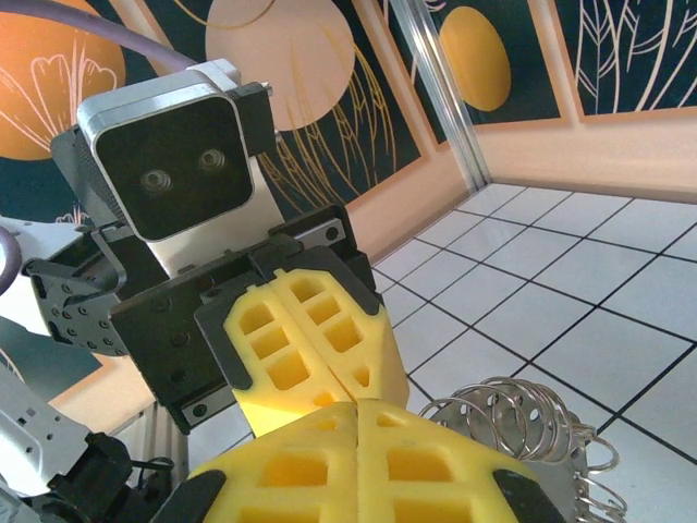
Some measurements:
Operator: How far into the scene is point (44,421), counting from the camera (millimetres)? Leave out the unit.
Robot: 412
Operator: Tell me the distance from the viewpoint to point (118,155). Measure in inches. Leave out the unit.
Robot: 4.6
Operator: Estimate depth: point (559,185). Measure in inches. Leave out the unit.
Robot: 28.4
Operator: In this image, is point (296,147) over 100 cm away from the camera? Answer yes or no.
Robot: no
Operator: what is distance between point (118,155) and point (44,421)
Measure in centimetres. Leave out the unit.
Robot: 41.6
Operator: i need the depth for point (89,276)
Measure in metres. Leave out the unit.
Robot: 0.253
